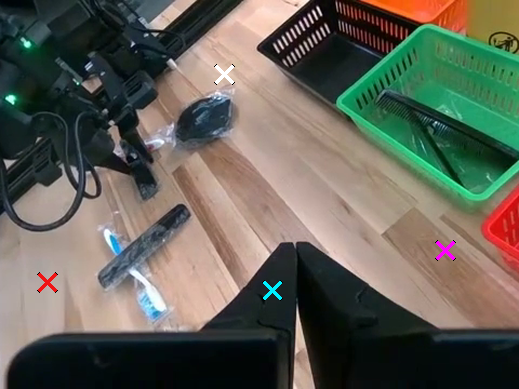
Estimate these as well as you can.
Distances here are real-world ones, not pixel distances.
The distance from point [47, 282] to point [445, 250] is 0.479 m.
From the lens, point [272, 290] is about 0.073 m away.
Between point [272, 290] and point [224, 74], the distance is 0.488 m.
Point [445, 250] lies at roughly 0.272 m from the camera.
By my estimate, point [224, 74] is 0.516 m from the camera.
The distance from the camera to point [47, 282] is 0.471 m.
